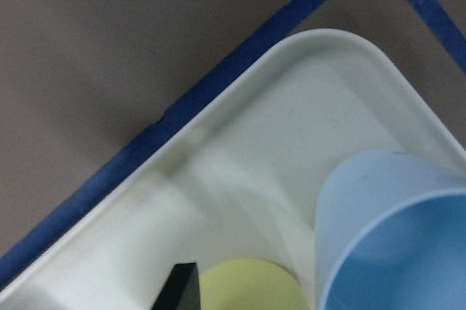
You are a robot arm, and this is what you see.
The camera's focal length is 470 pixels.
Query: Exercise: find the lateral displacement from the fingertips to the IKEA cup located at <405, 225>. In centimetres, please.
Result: Right 3.6 centimeters
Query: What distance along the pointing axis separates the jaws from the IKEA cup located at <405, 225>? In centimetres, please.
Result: 5.0 centimeters
